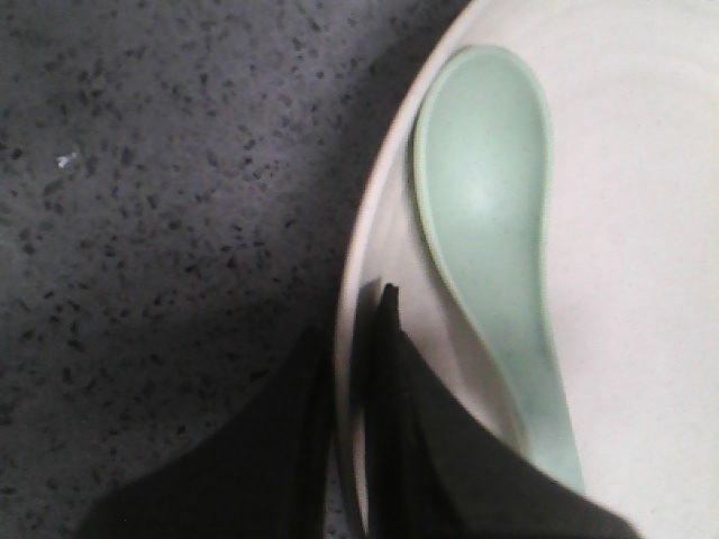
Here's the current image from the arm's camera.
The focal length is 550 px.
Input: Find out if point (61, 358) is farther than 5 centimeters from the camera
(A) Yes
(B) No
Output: A
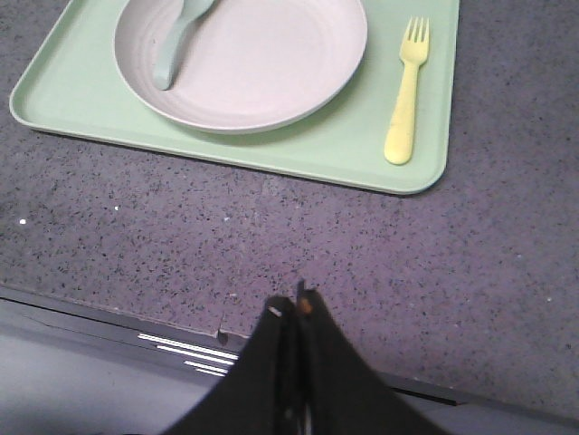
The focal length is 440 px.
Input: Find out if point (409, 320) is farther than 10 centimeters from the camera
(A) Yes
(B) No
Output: A
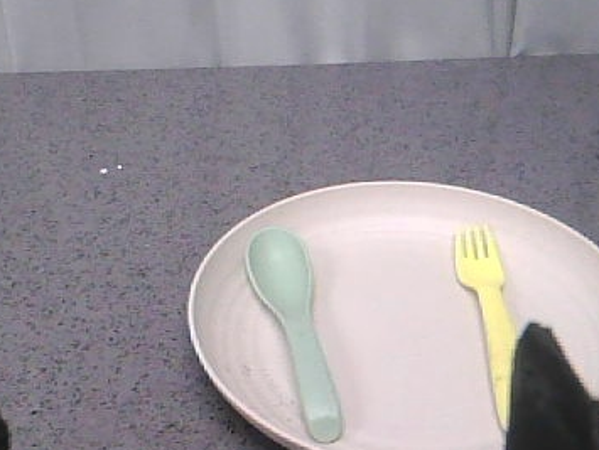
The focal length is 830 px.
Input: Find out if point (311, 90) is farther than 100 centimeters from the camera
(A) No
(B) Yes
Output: A
